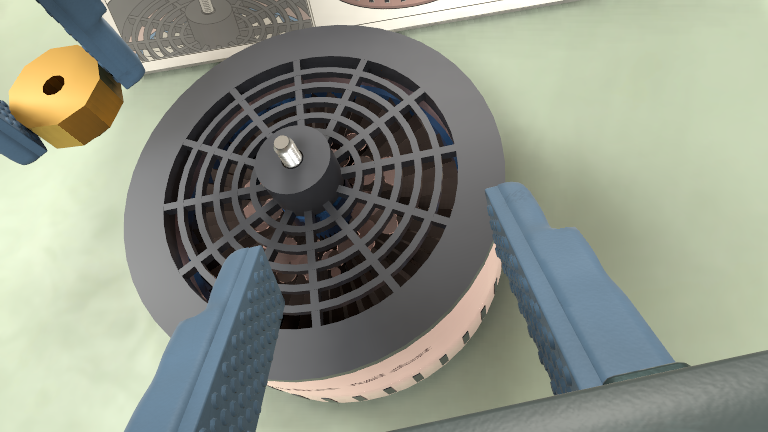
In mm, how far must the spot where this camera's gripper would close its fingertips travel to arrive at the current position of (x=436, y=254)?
69

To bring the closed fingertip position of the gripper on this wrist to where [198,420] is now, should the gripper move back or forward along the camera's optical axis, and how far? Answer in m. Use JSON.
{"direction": "back", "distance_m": 0.057}

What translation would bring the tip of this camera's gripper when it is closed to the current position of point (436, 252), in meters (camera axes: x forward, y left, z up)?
(0.066, -0.021, -0.006)

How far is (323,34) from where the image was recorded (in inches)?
10.82

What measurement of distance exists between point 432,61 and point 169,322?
160mm

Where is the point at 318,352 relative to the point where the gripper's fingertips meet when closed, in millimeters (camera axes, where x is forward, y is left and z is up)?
(58, 24, -43)

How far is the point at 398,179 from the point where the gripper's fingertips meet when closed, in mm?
86

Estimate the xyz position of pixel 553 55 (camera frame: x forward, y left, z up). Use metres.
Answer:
(0.350, -0.106, 0.100)

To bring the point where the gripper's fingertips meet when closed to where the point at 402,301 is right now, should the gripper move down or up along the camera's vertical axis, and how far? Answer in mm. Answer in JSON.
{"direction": "down", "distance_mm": 24}

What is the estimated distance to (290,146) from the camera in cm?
21.7

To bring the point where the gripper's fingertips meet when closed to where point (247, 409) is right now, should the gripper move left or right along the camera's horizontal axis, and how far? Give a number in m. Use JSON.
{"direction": "left", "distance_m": 0.027}

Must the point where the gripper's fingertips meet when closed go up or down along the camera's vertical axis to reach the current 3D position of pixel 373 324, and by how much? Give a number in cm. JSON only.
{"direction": "down", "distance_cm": 3.2}

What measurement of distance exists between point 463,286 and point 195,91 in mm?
164

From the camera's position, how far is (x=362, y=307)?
0.806 ft

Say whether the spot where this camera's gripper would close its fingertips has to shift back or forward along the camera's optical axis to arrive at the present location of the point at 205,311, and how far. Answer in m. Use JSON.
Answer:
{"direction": "back", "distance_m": 0.027}

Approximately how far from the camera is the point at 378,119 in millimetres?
249

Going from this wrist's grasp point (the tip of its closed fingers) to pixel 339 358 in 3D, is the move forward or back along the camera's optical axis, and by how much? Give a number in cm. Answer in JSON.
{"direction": "forward", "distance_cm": 5.6}

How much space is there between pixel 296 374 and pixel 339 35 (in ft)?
0.527

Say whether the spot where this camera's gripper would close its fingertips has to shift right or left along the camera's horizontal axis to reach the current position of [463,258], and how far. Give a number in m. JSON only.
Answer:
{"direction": "right", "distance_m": 0.032}

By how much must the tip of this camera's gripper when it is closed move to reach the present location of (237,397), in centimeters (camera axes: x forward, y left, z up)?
(-4.0, 2.8, -2.8)
